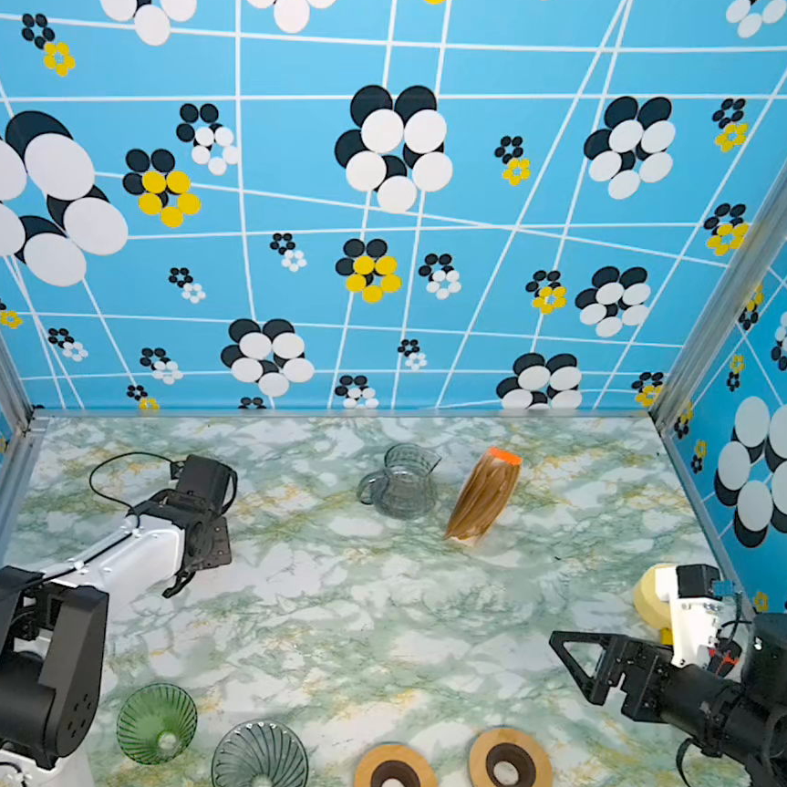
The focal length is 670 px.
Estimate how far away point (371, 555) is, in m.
1.041
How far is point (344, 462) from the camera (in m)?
1.161
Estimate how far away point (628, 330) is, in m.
1.125
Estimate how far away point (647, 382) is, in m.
1.212
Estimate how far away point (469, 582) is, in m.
1.011
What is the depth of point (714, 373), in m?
1.123
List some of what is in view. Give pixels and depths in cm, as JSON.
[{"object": "grey glass carafe", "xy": [405, 488], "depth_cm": 103.6}]
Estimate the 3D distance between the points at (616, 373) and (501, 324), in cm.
25.2
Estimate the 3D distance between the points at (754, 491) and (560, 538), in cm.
29.9
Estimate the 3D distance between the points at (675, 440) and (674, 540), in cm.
27.7
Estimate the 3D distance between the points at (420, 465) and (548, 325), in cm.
32.6
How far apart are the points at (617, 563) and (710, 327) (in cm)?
41.6
